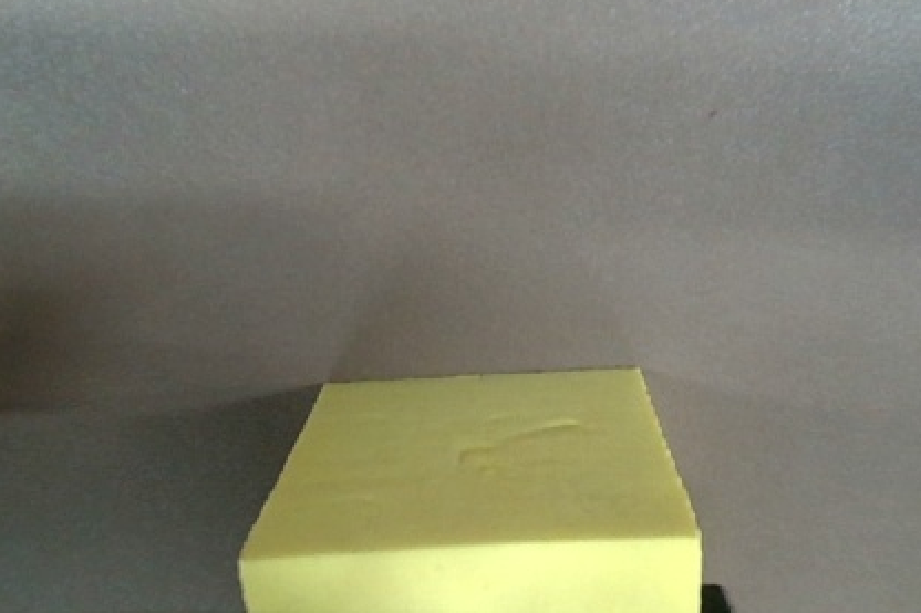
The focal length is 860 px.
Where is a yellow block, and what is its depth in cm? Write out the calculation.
Position in the image: (472, 556)
Endpoints: (246, 601), (696, 601)
Span in the image = 696 - 246 = 450 px
Actual span ≈ 5.9 cm
Distance = focal length × actual span / span in the image = 860 × 5.9 / 450 = 11.3 cm
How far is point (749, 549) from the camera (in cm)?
18.3
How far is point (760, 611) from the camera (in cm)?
18.8
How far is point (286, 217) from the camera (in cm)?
15.7
